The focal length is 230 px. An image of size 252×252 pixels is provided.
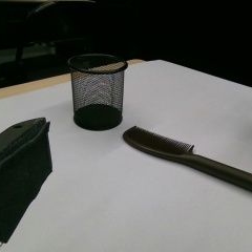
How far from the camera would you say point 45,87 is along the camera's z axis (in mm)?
544

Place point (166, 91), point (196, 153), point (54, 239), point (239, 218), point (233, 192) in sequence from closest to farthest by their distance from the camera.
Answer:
point (54, 239) < point (239, 218) < point (233, 192) < point (196, 153) < point (166, 91)

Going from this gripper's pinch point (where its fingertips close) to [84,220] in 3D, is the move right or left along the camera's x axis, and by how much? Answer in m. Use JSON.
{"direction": "left", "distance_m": 0.060}

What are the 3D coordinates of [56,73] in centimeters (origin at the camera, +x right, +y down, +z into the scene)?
(-34.9, -26.8, 118.4)

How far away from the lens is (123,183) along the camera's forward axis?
0.274m

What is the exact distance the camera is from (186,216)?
23.6 cm

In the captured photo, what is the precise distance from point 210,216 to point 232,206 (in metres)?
0.034

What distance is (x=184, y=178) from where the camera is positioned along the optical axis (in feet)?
0.937

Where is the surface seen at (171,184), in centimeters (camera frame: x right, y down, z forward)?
(5.6, 7.1, 27.5)

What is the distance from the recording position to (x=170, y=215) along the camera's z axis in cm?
23.6

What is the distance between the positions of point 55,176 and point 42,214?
0.053 metres

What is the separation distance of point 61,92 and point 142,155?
0.252 meters

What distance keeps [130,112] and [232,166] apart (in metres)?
0.201

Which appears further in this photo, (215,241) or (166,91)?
(166,91)

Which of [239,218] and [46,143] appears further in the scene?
[239,218]

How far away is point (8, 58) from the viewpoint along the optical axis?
63.57 inches

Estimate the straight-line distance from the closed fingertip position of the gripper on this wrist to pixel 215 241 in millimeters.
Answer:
165

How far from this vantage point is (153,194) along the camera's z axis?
26.1 centimetres

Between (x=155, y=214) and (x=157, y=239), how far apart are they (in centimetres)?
2.8

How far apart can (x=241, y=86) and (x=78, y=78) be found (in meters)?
0.458

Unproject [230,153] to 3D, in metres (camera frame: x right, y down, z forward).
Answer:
(0.158, 0.042, 0.332)

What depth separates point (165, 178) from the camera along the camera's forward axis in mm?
284

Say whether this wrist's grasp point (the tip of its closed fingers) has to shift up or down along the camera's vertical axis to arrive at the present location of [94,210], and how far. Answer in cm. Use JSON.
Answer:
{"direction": "down", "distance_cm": 8.6}

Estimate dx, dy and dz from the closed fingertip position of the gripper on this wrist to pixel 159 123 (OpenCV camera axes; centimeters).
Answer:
(3.9, -0.7, 28.8)

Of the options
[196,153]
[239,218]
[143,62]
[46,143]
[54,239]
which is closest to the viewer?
[46,143]

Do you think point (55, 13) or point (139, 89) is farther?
point (55, 13)

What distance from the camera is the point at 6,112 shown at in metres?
0.402
